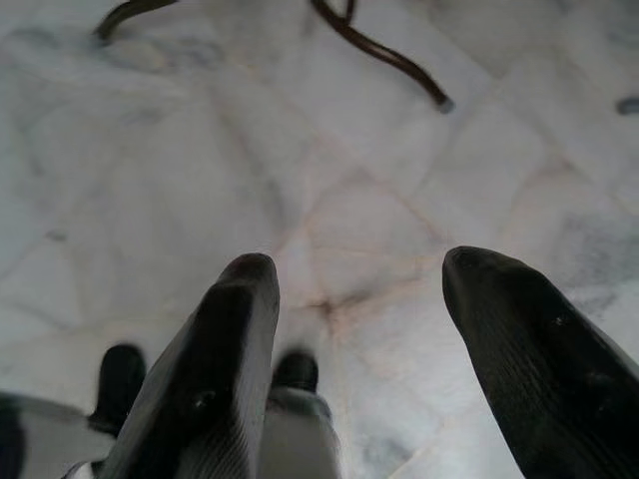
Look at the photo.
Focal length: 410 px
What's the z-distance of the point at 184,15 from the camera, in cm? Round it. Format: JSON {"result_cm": 84}
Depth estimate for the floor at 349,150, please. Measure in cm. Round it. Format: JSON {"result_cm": 72}
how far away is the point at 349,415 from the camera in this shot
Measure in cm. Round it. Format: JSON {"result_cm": 64}
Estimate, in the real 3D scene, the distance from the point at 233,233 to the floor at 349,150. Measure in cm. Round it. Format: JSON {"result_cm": 25}
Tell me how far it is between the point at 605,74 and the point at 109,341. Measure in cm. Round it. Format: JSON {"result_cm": 109}
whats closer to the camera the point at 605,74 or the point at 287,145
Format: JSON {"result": "point at 287,145"}
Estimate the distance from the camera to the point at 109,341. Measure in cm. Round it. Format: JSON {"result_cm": 65}
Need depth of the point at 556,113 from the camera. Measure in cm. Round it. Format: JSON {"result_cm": 83}
